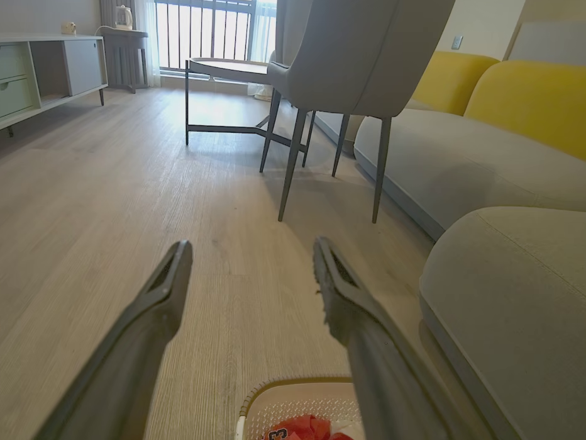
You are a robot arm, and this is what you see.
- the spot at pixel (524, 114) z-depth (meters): 1.6
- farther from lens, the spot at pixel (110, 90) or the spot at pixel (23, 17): spot at pixel (110, 90)
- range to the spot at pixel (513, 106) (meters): 1.6
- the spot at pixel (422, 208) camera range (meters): 1.2
